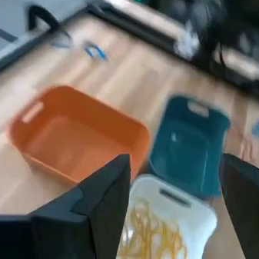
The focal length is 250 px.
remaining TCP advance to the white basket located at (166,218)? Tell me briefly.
Roughly 25.5 cm ahead of the tips.
